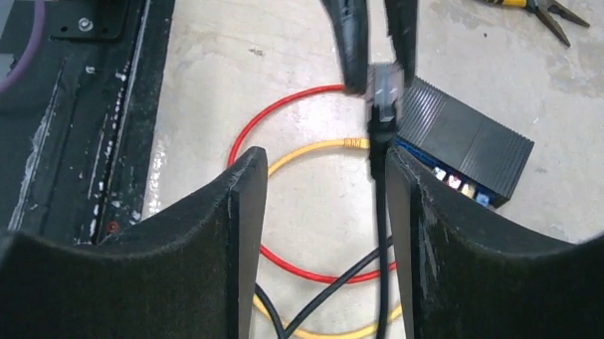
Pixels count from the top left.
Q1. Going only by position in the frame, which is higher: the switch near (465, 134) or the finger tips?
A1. In the frame, the switch near (465, 134) appears higher than the finger tips.

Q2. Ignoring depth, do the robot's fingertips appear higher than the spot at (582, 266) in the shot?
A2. Yes.

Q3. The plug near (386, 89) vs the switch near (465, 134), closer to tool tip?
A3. The closer one is the plug.

